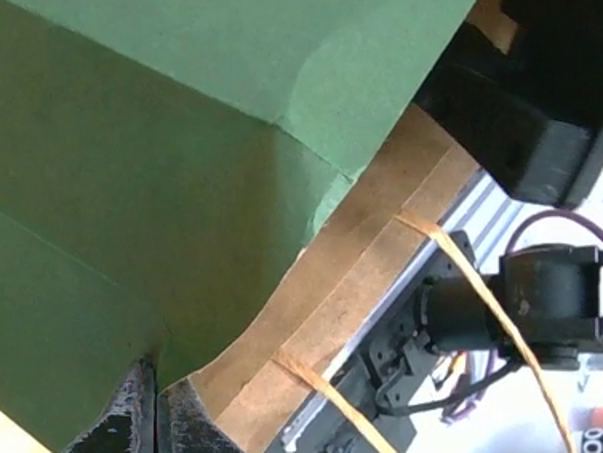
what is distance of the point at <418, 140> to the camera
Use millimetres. It's about 247 mm away.
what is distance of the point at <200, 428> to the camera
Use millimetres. It's about 100 mm away.
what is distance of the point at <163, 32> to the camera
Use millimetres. It's about 106 mm away.
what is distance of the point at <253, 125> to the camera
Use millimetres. It's about 100 mm away.
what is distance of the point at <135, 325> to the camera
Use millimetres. It's about 132 mm away.
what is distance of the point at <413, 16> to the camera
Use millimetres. It's about 113 mm away.
